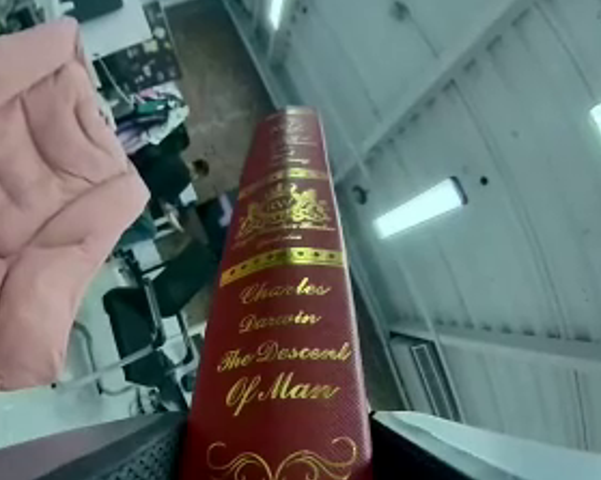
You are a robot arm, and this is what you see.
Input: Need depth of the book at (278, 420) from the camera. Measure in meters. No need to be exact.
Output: ~0.08 m
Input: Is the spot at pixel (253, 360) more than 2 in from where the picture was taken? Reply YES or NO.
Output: YES
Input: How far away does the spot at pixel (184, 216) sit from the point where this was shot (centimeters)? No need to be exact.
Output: ~353 cm
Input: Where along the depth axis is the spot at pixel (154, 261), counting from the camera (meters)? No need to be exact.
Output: ~3.39 m
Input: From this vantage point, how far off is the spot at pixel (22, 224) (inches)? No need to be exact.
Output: ~28 in
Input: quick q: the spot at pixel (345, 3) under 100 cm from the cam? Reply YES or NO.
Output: NO
